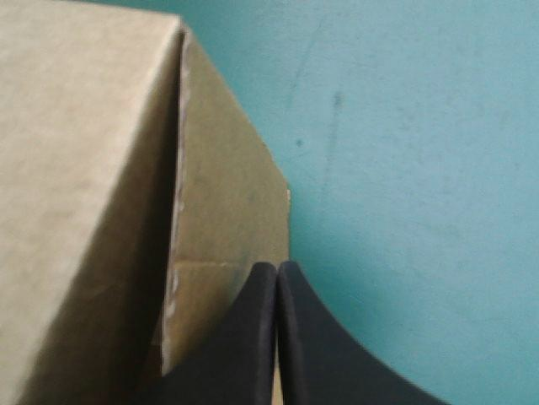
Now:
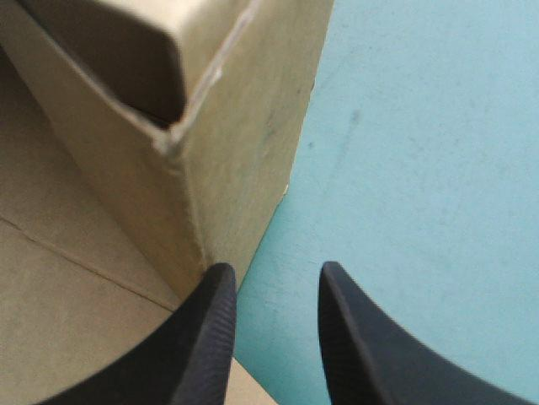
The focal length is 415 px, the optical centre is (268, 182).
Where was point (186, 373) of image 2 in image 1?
on the gripper
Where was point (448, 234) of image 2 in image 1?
[453, 202]
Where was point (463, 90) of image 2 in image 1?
[448, 36]
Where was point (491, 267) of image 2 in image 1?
[503, 226]
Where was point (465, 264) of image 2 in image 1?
[475, 229]
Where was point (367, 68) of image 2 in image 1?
[340, 40]
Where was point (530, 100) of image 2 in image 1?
[525, 27]
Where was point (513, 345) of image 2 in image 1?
[534, 298]
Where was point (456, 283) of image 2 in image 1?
[468, 250]
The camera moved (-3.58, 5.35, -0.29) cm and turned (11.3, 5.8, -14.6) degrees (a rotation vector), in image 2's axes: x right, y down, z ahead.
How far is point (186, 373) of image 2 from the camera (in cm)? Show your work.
Match in image 1: it moves with the camera, so can't triangulate
Estimated depth ≈ 6.8 cm
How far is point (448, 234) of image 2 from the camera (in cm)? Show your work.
Match in image 1: (453, 202)
Lens distortion: small
Without the rotation = (453, 202) rotated by (-11.3, -5.8, 14.6) degrees = (390, 324)
Shift in y = 324 - 234 = 90 px
Pixels from centre = 324 - 182 = 142 px
Depth = (focal length × move down - pixels from centre × move ahead) / shift = (415 × 5.35 - 142 × (-0.29)) / 90 = (2220.25 - (-41.18)) / 90 = 2261.43 / 90 = 25.1 cm
